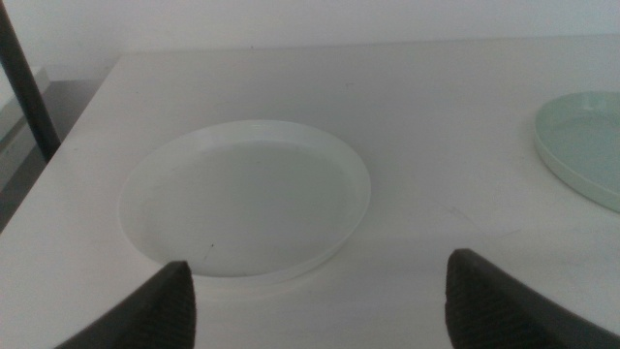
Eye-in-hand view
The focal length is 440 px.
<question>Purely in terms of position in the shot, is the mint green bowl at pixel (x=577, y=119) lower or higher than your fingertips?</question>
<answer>Higher</answer>
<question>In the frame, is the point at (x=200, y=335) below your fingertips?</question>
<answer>Yes</answer>
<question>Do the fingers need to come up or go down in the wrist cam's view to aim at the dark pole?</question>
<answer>Up</answer>
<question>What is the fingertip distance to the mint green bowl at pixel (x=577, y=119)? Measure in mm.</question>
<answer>420 mm</answer>
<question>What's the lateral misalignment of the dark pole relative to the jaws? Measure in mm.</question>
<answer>246 mm to the left</answer>
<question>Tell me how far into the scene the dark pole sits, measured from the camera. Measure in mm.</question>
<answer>362 mm</answer>
